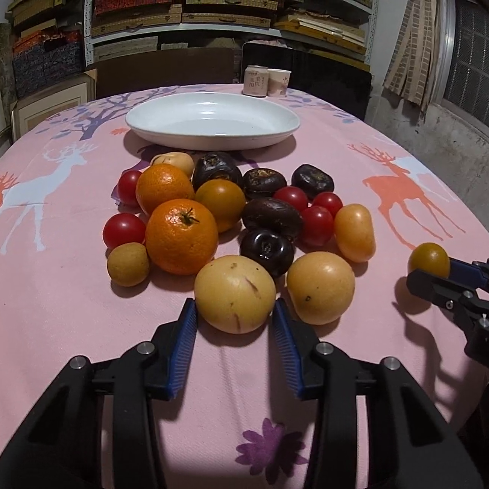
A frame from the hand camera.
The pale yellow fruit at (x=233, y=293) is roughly 0.042m across.
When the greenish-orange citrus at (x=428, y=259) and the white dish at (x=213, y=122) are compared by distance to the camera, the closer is the greenish-orange citrus.
